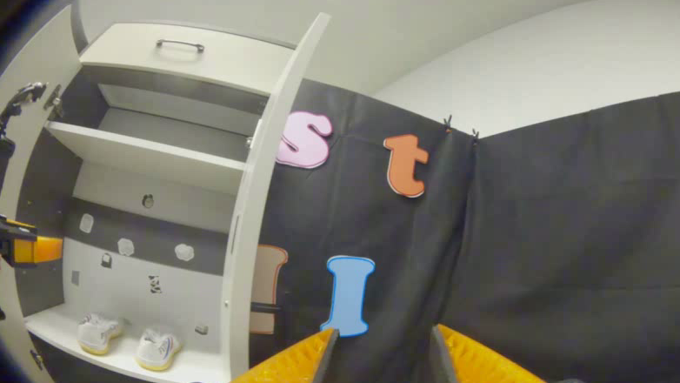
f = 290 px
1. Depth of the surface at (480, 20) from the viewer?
approximately 1.52 m
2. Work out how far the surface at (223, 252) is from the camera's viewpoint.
approximately 0.66 m
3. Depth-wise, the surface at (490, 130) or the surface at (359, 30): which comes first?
the surface at (490, 130)
